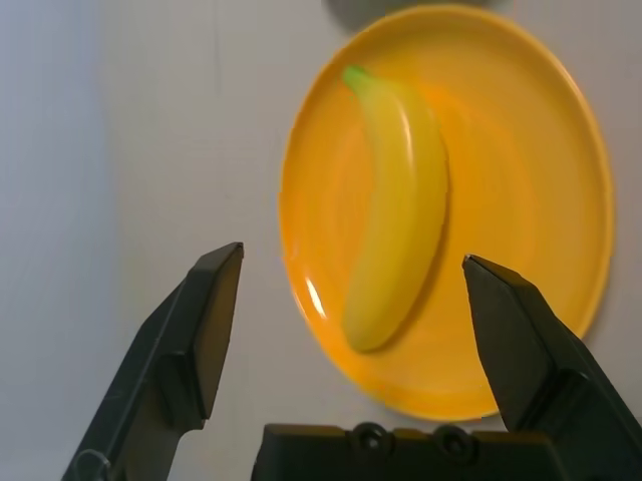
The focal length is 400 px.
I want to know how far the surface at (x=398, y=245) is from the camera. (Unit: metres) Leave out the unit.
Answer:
0.180
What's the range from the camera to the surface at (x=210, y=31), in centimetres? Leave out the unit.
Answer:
35.7
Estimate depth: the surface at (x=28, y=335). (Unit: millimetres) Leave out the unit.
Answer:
583
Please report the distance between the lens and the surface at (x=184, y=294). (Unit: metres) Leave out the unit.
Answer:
0.093
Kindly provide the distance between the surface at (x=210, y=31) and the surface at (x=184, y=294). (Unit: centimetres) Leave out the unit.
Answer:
34.0
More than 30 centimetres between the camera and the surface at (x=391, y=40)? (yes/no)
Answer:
no
